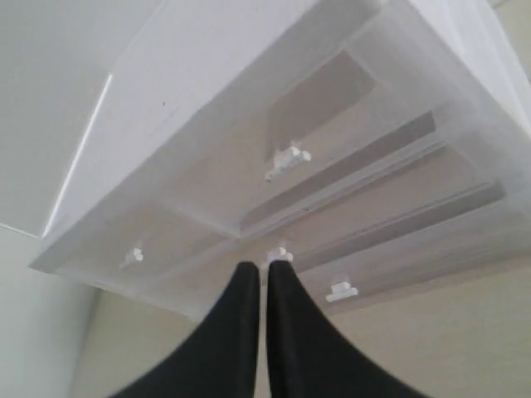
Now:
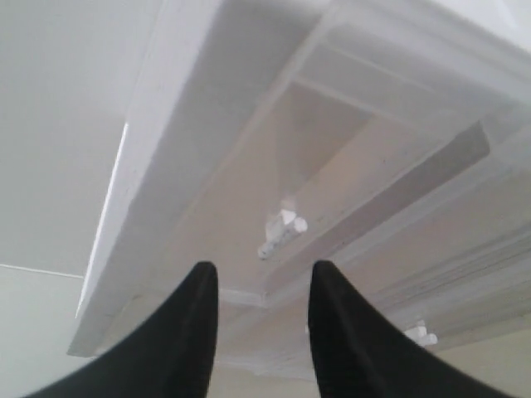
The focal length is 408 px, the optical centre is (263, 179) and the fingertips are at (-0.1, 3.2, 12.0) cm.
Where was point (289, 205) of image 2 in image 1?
[297, 144]
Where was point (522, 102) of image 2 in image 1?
[460, 99]
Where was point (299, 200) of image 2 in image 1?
[303, 143]
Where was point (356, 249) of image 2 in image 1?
[333, 189]
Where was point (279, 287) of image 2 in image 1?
[253, 222]
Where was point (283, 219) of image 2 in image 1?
[293, 152]
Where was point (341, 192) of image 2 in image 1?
[337, 141]
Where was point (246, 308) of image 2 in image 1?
[225, 235]
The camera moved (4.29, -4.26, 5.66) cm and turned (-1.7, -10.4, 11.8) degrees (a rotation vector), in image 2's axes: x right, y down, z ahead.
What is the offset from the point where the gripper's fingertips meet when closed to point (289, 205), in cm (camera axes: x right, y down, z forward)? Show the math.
Match in image 1: (297, 144)
Lens distortion: small
Without the rotation = (297, 144) rotated by (1.7, 10.4, -11.8) degrees = (364, 116)
Parallax in y = 116 - 205 = -89 px
Pixels from centre = 116 - 179 = -63 px
Depth = (focal length * move down - pixels from centre * move ahead) / parallax = (408 * (-4.26) - (-63) * 5.66) / (-89) = (-1738.08 - (-356.58)) / (-89) = -1381.5 / (-89) = 15.5 cm
Right of the camera = (x - centre x) * depth / focal length = (289 - 263) * 15.5 / 408 = 1.0 cm
Down from the camera = (y - centre y) * depth / focal length = (205 - 179) * 15.5 / 408 = 1.0 cm
Offset = (right, down, depth) - fingertips = (1.0, 1.0, 15.5) - (-0.1, 3.2, 12.0) = (1.1, -2.2, 3.5) cm
Between the fingers? no
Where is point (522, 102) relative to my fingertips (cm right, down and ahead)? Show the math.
Match in image 1: (460, 99)
Lens distortion: small
Without the rotation = (460, 99) rotated by (1.7, 10.4, -11.8) degrees = (537, 25)
Parallax in y = 25 - 102 = -77 px
Pixels from centre = 25 - 179 = -154 px
Depth = (focal length * move down - pixels from centre * move ahead) / parallax = (408 * (-4.26) - (-154) * 5.66) / (-77) = (-1738.08 - (-871.64)) / (-77) = -866.44 / (-77) = 11.3 cm
Right of the camera = (x - centre x) * depth / focal length = (522 - 263) * 11.3 / 408 = 7.2 cm
Down from the camera = (y - centre y) * depth / focal length = (102 - 179) * 11.3 / 408 = -2.1 cm
Offset = (right, down, depth) - fingertips = (7.2, -2.1, 11.3) - (-0.1, 3.2, 12.0) = (7.3, -5.3, -0.7) cm
Between the fingers? no
